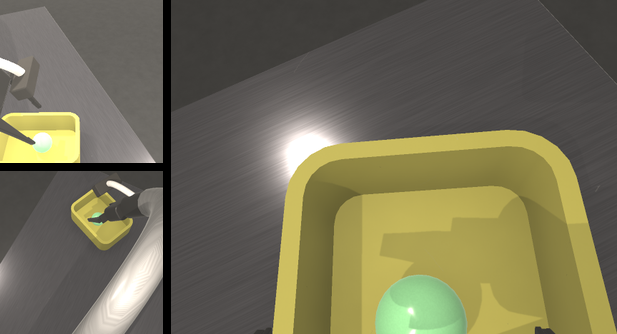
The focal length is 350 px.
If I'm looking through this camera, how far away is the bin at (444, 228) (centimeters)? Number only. 18.7
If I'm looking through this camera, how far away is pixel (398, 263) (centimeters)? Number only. 18.2
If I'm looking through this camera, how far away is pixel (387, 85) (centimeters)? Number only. 23.1
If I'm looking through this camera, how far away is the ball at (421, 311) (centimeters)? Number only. 13.6
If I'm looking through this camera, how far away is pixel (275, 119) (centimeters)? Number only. 23.1
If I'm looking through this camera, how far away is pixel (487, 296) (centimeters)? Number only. 17.1
